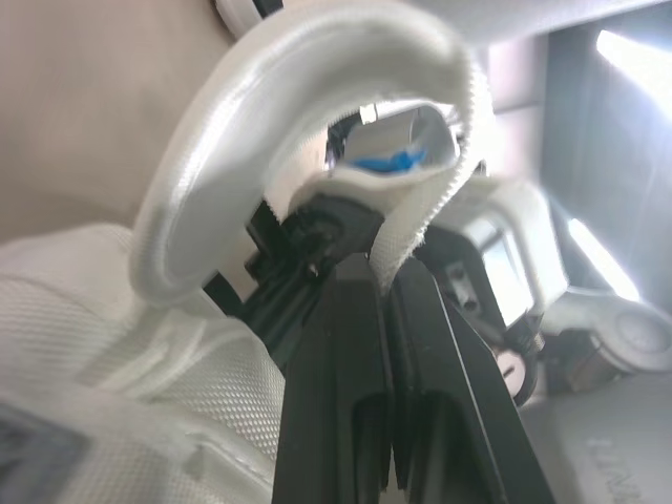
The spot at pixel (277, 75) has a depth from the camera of 6.9 cm.
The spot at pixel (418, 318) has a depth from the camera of 6.6 cm.
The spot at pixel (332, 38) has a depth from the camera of 6.6 cm.
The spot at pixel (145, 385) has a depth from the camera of 7.9 cm.
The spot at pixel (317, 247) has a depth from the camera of 16.2 cm.
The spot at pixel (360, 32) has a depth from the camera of 6.6 cm.
